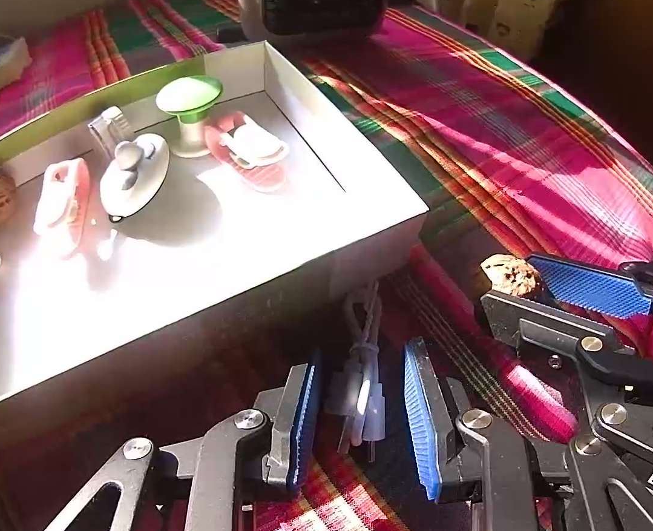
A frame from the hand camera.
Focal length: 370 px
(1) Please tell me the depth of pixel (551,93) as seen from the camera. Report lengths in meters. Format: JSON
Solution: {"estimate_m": 0.263}
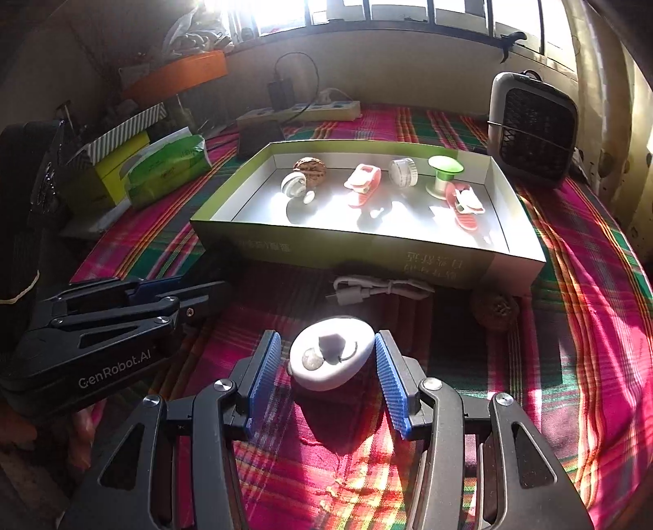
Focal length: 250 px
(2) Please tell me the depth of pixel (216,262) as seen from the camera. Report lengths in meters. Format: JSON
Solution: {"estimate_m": 0.155}
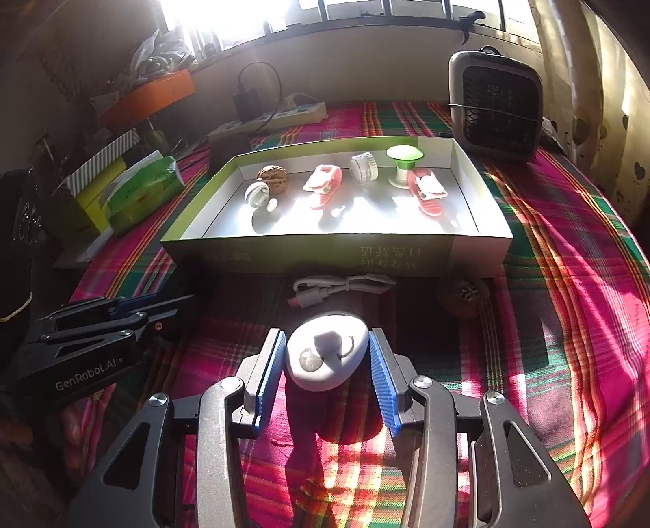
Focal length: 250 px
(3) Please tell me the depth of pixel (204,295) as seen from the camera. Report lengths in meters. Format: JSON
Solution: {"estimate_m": 0.172}
